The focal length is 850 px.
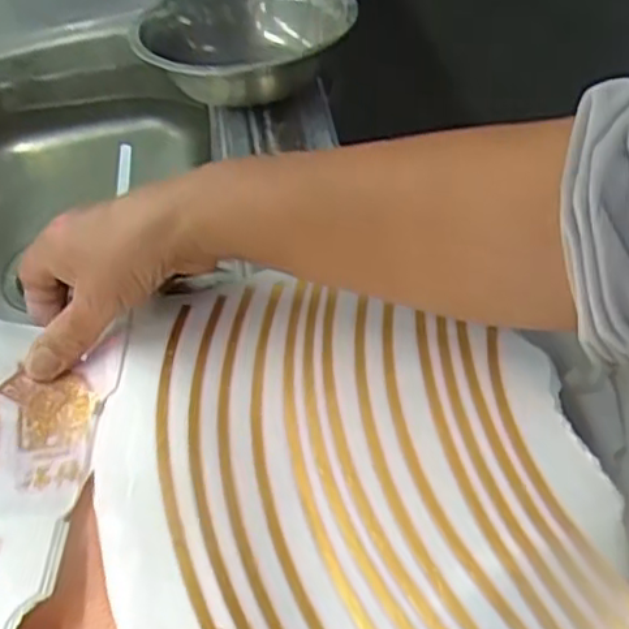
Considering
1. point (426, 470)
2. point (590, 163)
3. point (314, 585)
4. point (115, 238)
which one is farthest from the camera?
point (115, 238)

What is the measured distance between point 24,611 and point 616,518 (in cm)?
23.0

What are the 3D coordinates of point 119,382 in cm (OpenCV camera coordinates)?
(-9.6, 3.3, 41.5)

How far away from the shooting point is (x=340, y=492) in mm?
364

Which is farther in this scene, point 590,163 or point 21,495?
point 21,495

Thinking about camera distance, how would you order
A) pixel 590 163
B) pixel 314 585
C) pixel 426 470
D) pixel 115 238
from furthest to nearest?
pixel 115 238
pixel 426 470
pixel 314 585
pixel 590 163

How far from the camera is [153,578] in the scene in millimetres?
325

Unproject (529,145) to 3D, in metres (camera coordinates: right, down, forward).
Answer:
(0.088, -0.069, 0.345)

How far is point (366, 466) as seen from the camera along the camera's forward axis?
37.1 centimetres

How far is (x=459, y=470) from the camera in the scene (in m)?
0.359

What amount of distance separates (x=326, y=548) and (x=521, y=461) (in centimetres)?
9.1

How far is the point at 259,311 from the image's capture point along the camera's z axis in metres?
0.452

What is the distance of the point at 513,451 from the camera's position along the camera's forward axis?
0.360 meters

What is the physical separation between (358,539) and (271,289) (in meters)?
0.160

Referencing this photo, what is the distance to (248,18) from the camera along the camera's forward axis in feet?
2.254

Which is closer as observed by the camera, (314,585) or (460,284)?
(314,585)

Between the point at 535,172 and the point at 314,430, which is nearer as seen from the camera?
the point at 535,172

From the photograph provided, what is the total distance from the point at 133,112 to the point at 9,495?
509mm

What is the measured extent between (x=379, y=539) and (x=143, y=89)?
0.552 metres

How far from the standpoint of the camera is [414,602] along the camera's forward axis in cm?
31.8

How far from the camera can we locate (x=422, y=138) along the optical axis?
364 mm

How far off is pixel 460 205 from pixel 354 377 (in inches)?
4.09

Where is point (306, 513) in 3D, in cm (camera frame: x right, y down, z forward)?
(-0.3, 8.5, 35.7)
